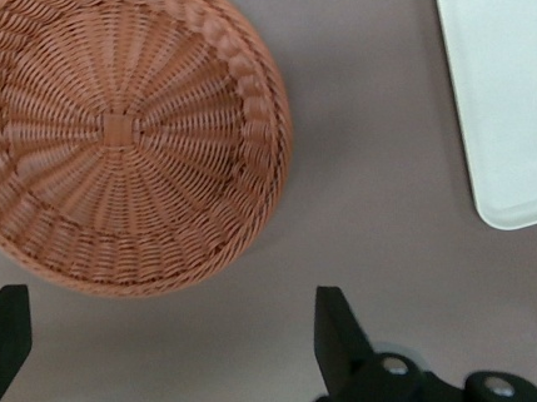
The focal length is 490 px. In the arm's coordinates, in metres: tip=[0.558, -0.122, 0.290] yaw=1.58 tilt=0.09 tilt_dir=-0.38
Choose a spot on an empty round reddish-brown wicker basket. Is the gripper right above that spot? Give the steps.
Empty round reddish-brown wicker basket: pixel (115, 125)
Spot straight below the gripper: (207, 119)
Offset right in the picture ≈ -0.081 m
Offset up in the picture ≈ -0.006 m
Picture right, in the arm's axes = (cos(yaw), sin(yaw)) = (cos(1.58), sin(1.58)) = (-0.009, 1.000)
Picture up, in the arm's axes = (-sin(yaw), cos(yaw)) = (-1.000, -0.009)
Move = offset right × picture right + offset up × picture up = -0.081 × (-0.009, 1.000) + (-0.006) × (-1.000, -0.009) = (0.007, -0.081) m
Target = tip + move = (0.558, -0.122) + (0.007, -0.081) = (0.565, -0.203) m
Distance to move = √(0.007² + (-0.081)²) = 0.081 m
Lined up (within 0.02 m)? 0.081 ≥ 0.02, so no
